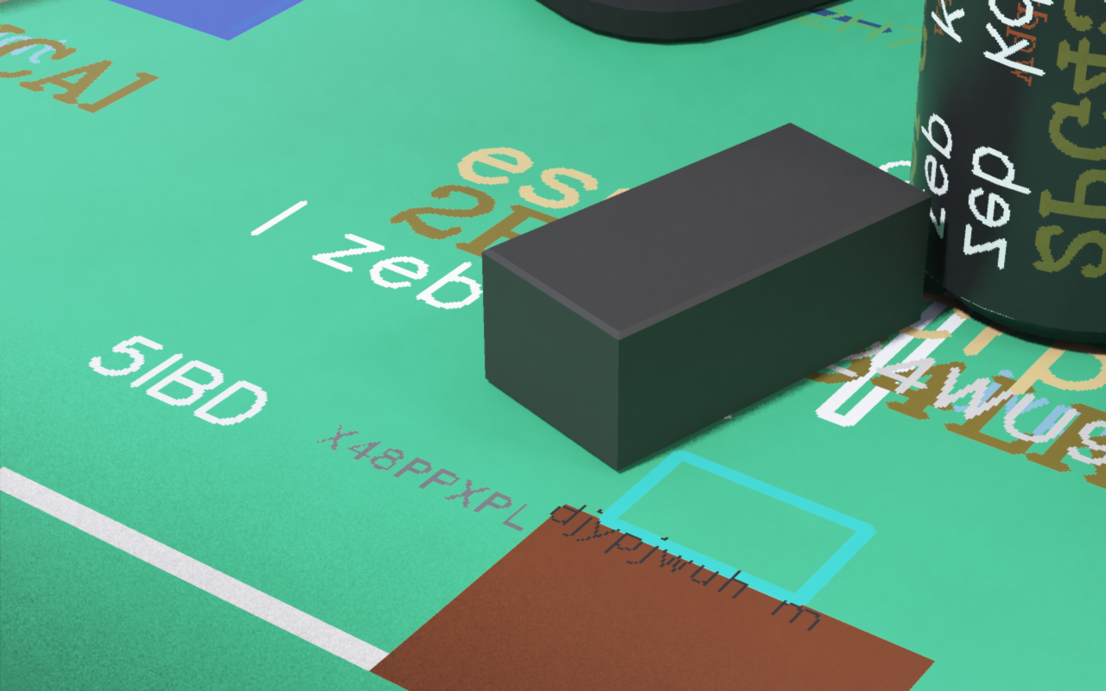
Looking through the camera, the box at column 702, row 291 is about 364 millimetres away.
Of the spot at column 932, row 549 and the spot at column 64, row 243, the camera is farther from the spot at column 64, row 243.
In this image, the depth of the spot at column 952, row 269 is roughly 398 millimetres.
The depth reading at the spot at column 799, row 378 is 387 millimetres.
